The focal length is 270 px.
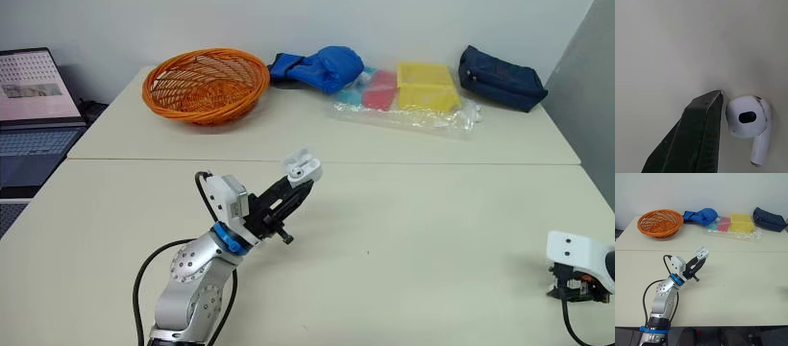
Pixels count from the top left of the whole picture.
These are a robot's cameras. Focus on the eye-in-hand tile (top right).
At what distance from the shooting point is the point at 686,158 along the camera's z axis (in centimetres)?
6.7

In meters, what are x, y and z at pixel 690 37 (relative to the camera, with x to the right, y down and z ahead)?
(-0.004, -0.018, 0.100)

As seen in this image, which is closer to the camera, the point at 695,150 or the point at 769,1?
the point at 695,150

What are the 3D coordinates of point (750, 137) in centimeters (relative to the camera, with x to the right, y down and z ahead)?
(1.9, 1.9, 10.1)

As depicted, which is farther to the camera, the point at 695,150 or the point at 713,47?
the point at 713,47

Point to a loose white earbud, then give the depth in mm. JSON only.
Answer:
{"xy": [749, 123], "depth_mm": 100}

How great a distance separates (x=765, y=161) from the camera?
109 mm

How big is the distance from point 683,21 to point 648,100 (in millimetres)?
34

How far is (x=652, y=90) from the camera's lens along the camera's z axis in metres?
0.11

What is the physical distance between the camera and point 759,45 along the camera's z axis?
9.8 centimetres

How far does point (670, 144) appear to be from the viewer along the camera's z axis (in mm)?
72

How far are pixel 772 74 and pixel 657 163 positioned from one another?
0.05 metres

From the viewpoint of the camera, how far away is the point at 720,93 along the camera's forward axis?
0.10 m

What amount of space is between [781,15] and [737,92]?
0.03 meters

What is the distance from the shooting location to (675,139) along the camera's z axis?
0.07 metres

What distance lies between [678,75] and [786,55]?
4.2 centimetres

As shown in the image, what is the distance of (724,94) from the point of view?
0.11 m
